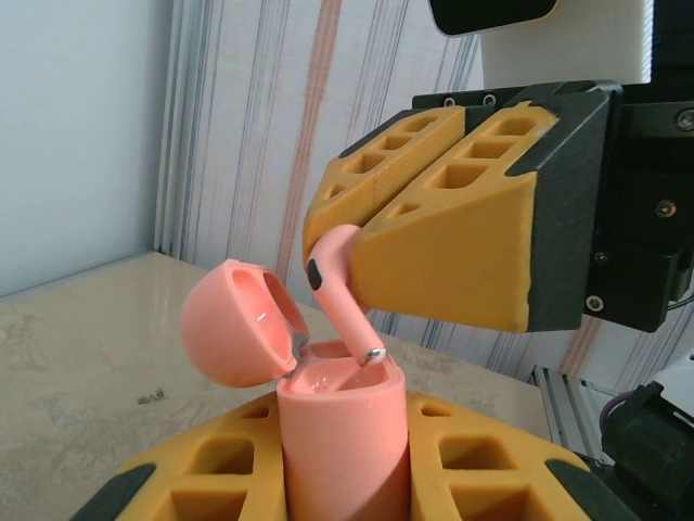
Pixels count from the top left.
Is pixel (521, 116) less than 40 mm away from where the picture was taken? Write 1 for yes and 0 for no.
0
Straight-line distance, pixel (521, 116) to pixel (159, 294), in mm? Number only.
642
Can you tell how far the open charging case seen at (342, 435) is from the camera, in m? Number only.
0.060
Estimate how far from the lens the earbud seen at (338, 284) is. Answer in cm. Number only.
8.4
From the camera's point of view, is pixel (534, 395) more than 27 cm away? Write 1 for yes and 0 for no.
1
